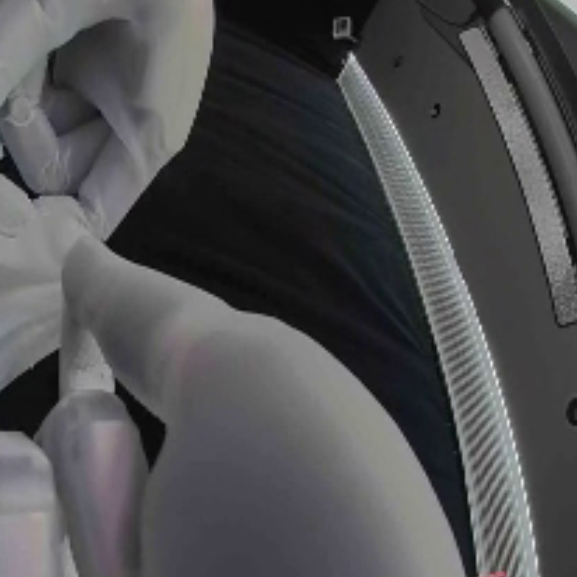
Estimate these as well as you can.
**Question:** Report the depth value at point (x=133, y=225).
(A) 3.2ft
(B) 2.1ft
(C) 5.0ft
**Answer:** (A) 3.2ft

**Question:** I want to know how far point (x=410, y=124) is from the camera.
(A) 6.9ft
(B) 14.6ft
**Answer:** (A) 6.9ft

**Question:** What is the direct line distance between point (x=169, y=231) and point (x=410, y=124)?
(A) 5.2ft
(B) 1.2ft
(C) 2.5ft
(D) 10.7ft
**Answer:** (A) 5.2ft

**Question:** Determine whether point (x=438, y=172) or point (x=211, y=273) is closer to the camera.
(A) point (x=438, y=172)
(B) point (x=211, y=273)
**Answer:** (B) point (x=211, y=273)

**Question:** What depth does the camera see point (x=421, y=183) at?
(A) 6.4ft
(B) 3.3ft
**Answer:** (A) 6.4ft

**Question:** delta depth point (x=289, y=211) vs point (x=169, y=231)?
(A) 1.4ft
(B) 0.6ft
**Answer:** (A) 1.4ft

